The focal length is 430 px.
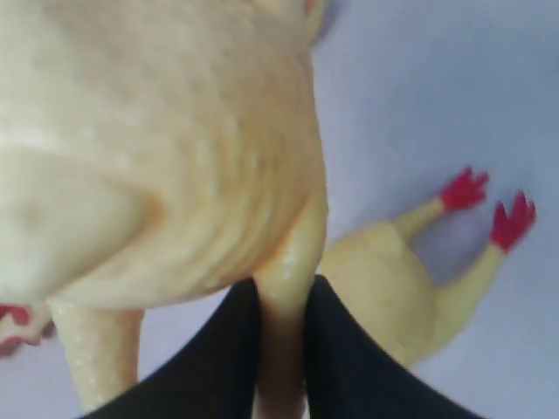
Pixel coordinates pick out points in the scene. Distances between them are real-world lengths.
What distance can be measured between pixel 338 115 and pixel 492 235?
15.7 centimetres

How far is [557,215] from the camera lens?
35.1 centimetres

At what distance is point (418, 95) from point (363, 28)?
0.287 ft

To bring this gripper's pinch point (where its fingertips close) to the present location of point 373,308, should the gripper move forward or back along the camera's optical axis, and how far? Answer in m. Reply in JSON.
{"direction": "forward", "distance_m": 0.135}

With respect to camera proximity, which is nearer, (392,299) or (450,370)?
(392,299)

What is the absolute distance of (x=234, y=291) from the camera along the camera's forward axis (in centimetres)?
10.3

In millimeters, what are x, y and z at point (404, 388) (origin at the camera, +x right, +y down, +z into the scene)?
(19, 31, 67)

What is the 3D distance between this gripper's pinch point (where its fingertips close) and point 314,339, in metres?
0.029

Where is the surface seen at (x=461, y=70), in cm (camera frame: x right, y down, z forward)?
(16.9, -11.0, 40.1)

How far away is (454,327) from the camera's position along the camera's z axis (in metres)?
0.284

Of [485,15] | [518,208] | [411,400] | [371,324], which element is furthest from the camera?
[485,15]

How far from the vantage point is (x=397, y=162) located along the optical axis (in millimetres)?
367

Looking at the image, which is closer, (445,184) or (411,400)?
(411,400)

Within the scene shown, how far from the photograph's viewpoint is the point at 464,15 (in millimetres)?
424

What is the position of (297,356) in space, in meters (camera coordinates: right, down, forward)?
(0.005, 0.040, 0.102)

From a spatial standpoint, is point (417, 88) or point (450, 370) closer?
point (450, 370)

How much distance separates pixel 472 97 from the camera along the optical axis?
39.0cm

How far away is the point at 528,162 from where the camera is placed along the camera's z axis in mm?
367

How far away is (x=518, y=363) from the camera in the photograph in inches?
12.23

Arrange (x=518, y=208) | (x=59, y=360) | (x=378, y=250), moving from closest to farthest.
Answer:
1. (x=378, y=250)
2. (x=59, y=360)
3. (x=518, y=208)

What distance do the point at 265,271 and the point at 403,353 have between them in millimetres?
188

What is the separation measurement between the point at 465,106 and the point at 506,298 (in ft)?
0.546

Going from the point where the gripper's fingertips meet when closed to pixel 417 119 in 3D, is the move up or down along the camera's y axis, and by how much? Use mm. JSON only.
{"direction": "up", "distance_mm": 94}

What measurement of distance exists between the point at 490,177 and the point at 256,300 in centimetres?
32.2

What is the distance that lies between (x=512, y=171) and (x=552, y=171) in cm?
3.4

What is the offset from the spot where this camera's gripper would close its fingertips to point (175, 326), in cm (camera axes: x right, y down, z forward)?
(-7.7, 6.9, 19.8)

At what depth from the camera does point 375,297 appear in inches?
10.13
